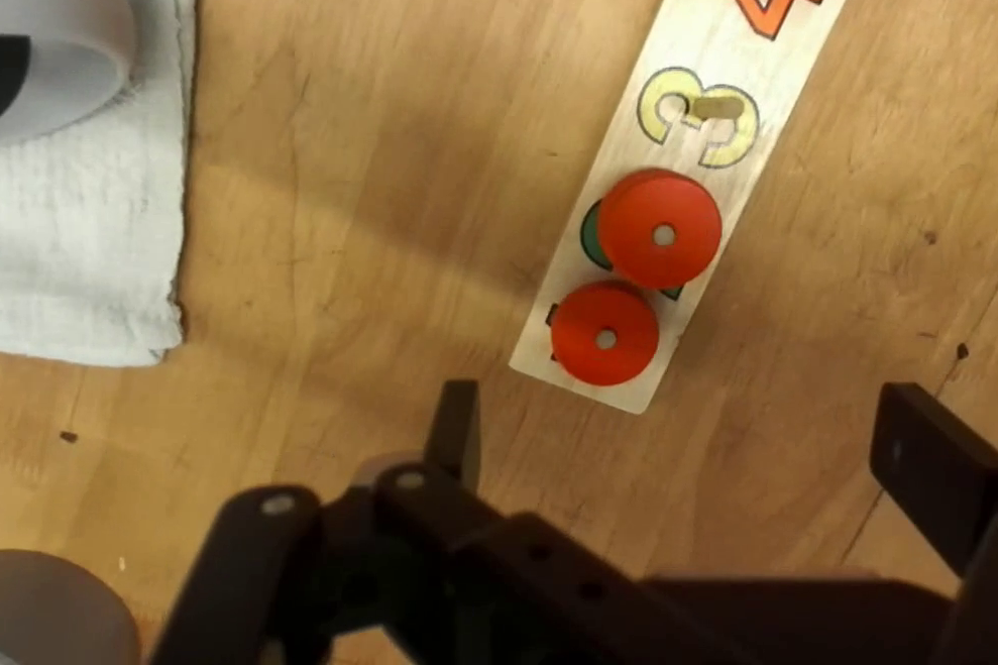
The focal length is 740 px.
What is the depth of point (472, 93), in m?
0.248
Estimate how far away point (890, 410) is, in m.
0.152
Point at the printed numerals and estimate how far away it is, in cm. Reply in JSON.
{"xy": [765, 21], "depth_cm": 23.4}
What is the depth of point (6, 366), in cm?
26.9
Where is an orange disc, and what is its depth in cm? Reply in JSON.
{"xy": [582, 357], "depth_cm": 25.2}
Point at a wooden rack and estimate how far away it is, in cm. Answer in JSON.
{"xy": [537, 355], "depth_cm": 26.8}
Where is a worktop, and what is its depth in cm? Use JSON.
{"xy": [739, 484], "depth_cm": 29.2}
